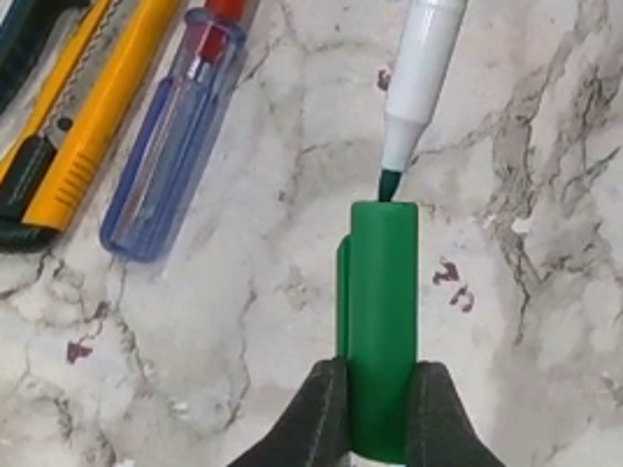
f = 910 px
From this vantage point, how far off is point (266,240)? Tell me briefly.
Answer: The camera is separated from point (266,240) by 341 millimetres.
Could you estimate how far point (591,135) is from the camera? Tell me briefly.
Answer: From where the picture was taken, point (591,135) is about 338 millimetres away.
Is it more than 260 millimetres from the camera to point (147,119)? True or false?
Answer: True.
